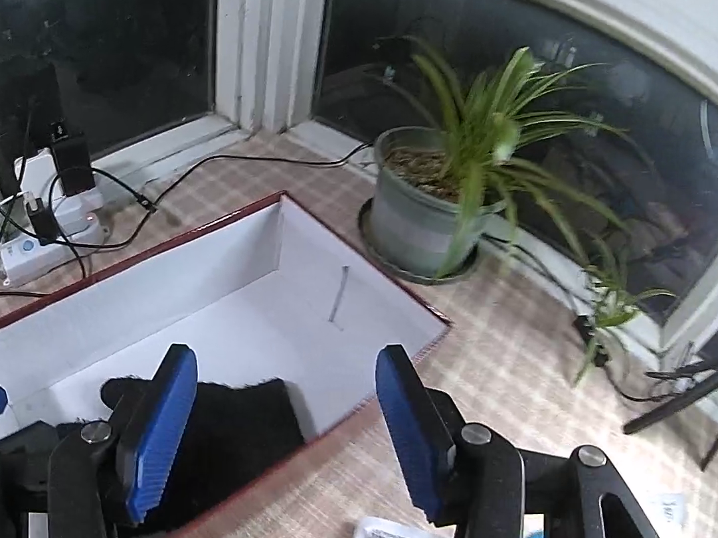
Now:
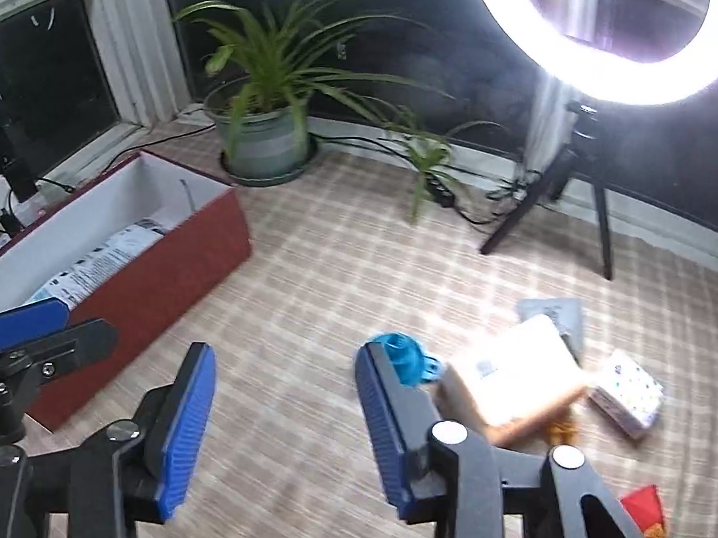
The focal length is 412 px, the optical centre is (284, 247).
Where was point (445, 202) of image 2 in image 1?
[598, 361]
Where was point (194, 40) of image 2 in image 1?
[338, 46]
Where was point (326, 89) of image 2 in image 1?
[539, 197]
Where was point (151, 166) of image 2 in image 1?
[291, 222]
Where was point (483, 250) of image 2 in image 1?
[625, 428]
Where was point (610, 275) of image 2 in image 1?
[705, 467]
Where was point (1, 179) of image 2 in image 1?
[46, 155]
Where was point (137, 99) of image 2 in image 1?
[247, 93]
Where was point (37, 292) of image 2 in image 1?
[80, 369]
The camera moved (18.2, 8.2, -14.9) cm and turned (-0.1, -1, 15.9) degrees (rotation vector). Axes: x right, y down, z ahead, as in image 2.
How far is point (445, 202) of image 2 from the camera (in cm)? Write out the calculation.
Same point in image 1: (598, 361)
Lens distortion: too large to triangulate
Estimated depth ≈ 49.9 cm
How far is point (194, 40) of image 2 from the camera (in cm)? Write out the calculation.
Same point in image 1: (338, 46)
Lens distortion: too large to triangulate
Estimated depth ≈ 68.5 cm
